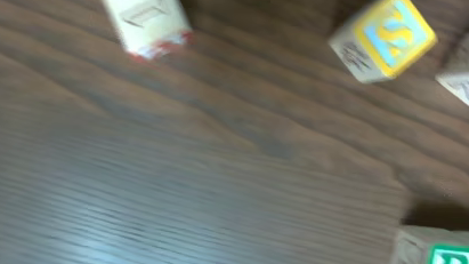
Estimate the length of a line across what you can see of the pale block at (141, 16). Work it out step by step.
Real size ≈ 3.1 cm
Opposite edges: (115, 28), (178, 0)
Size in pixels = √((178 − 115)² + (28 − 0)²) = 69 px
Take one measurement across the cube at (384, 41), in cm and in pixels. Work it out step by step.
Real size ≈ 3.5 cm
Opposite edges: (360, 11), (405, 68)
Size in pixels = √((405 − 360)² + (68 − 11)²) = 73 px
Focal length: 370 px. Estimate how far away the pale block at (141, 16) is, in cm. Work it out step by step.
Distance = focal length × real size / size in pixels = 370 × 3.1 / 69 = 16.6 cm
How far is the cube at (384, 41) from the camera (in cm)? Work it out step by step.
Distance = focal length × real size / size in pixels = 370 × 3.5 / 73 = 17.7 cm
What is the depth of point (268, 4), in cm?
19.6
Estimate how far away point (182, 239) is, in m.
0.212
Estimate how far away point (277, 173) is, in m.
0.208
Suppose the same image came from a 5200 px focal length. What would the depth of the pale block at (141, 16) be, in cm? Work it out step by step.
Distance = focal length × real size / size in pixels = 5200 × 3.1 / 69 = 233.6 cm
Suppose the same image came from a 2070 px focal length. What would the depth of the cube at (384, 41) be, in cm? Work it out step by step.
Distance = focal length × real size / size in pixels = 2070 × 3.5 / 73 = 99.2 cm
